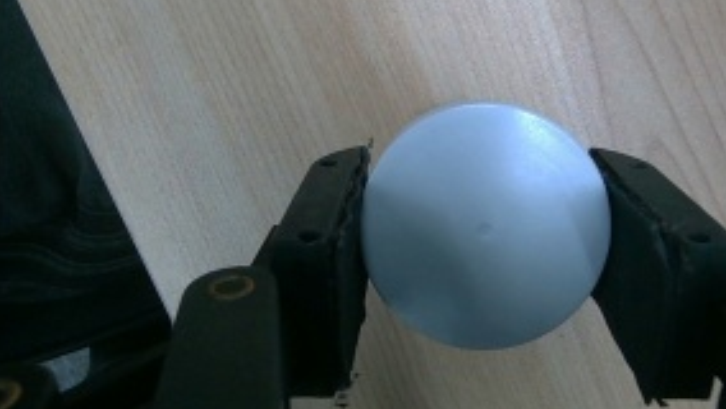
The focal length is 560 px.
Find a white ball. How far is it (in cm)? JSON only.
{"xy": [486, 205], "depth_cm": 8.4}
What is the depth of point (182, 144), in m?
0.143
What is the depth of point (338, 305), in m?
0.073
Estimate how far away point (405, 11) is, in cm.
13.9
